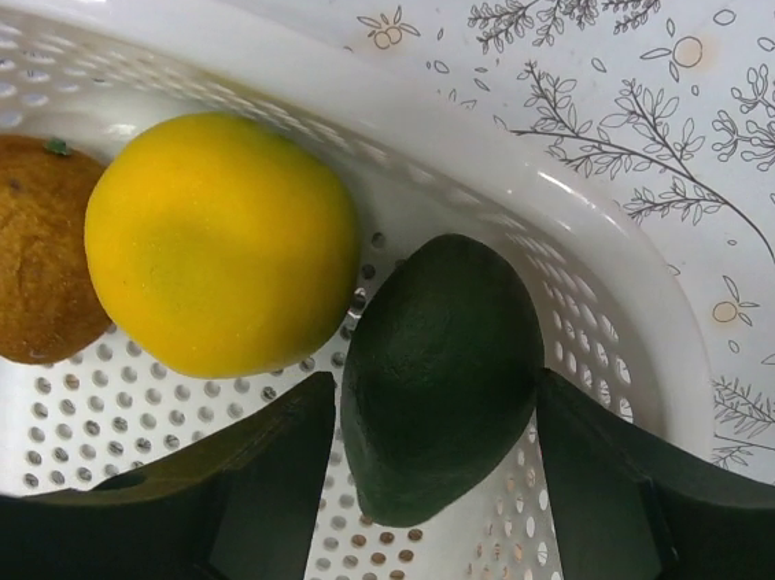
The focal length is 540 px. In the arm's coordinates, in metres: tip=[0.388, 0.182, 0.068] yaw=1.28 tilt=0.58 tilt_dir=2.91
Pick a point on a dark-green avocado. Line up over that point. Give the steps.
Dark-green avocado: at (443, 364)
Where the gripper would land: (434, 383)
Offset right in the picture ≈ 0.003 m
Offset up in the picture ≈ 0.011 m
Picture right, in the arm's axes = (cos(yaw), sin(yaw)) = (cos(1.28), sin(1.28)) = (0.287, 0.958)
Picture up, in the arm's axes = (-sin(yaw), cos(yaw)) = (-0.958, 0.287)
Move = offset right * picture right + offset up * picture up = 0.003 * (0.287, 0.958) + 0.011 * (-0.958, 0.287) = (-0.010, 0.006) m
New position = tip + move = (0.388, 0.182) + (-0.010, 0.006) = (0.378, 0.188) m
Distance to move = sqrt((-0.010)^2 + 0.006^2) = 0.012 m
Already lined up (within 0.02 m)? 0.012 < 0.02, so yes
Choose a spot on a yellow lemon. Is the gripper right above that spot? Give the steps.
Yellow lemon: at (224, 232)
Where the gripper would land: (434, 383)
Offset right in the picture ≈ -0.052 m
Offset up in the picture ≈ 0.043 m
Picture right, in the arm's axes = (cos(yaw), sin(yaw)) = (cos(1.28), sin(1.28)) = (0.287, 0.958)
Picture up, in the arm's axes = (-sin(yaw), cos(yaw)) = (-0.958, 0.287)
Move = offset right * picture right + offset up * picture up = -0.052 * (0.287, 0.958) + 0.043 * (-0.958, 0.287) = (-0.056, -0.037) m
New position = tip + move = (0.388, 0.182) + (-0.056, -0.037) = (0.332, 0.145) m
Distance to move = sqrt((-0.056)^2 + (-0.037)^2) = 0.067 m
Lined up (within 0.02 m)? 0.067 >= 0.02, so no
